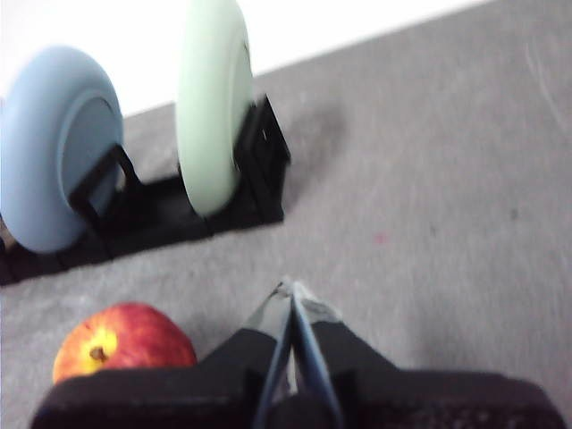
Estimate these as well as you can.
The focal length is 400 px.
The distance from the gripper fingertips to the apple @ (x=130, y=334) is what in inches? about 5.0 in
